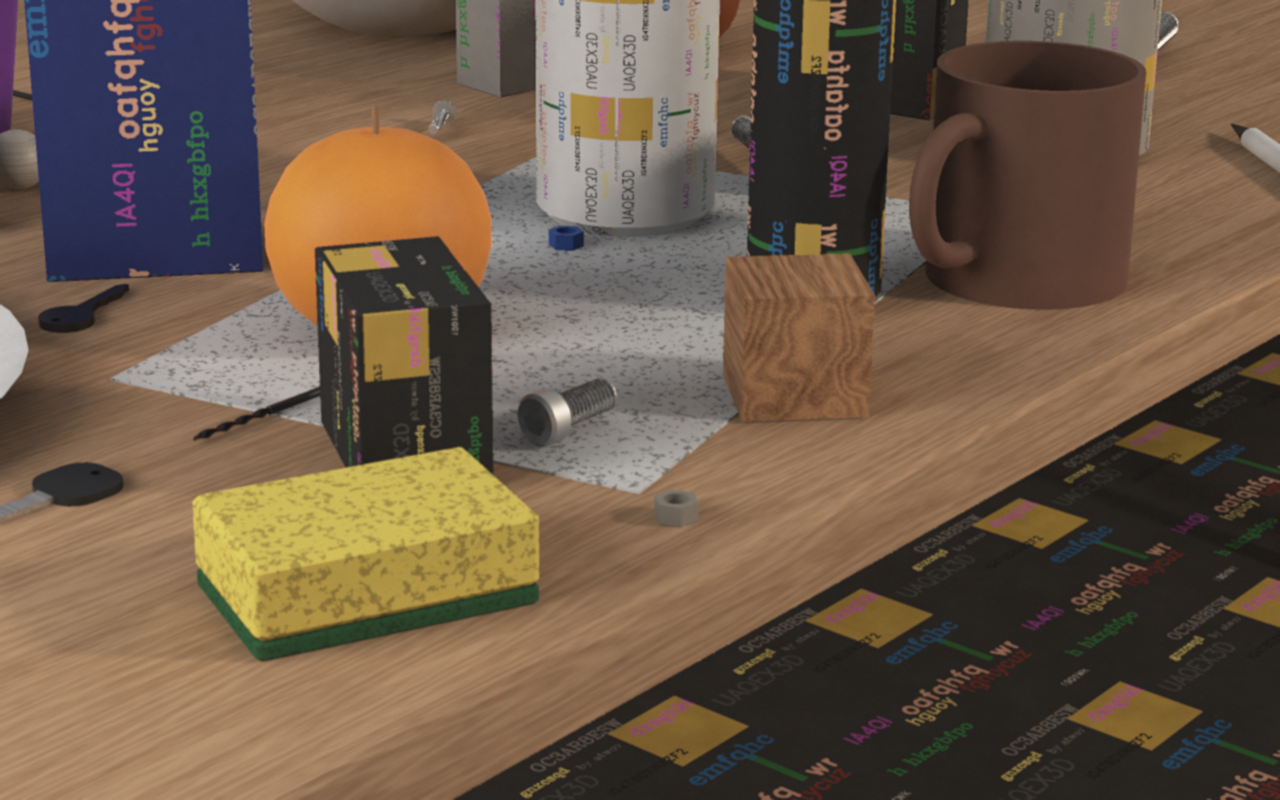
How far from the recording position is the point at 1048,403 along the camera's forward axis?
2.965ft

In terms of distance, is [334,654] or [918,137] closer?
[334,654]

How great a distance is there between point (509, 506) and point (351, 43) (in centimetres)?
67.8

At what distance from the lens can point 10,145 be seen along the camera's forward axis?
1.102 meters

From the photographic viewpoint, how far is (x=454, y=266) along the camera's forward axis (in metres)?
0.827

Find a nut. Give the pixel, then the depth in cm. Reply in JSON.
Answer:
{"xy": [676, 508], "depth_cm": 79.4}

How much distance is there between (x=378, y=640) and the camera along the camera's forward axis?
2.372ft

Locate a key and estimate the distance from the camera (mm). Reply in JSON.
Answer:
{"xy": [78, 313], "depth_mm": 961}

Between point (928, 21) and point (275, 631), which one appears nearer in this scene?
point (275, 631)

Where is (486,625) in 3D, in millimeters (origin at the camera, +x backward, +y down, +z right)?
(-733, 65, -44)

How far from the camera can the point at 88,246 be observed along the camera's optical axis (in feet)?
3.283

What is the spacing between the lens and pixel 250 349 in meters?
0.935

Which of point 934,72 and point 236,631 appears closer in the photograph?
point 236,631

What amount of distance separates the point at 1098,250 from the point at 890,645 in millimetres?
1196

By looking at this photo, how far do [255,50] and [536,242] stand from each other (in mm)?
360

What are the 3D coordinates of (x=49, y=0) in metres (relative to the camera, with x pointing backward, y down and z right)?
(-0.962, -0.152, -0.225)

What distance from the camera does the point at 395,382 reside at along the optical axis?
797 millimetres

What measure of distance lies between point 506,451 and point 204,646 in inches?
6.35

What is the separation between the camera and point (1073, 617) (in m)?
2.203
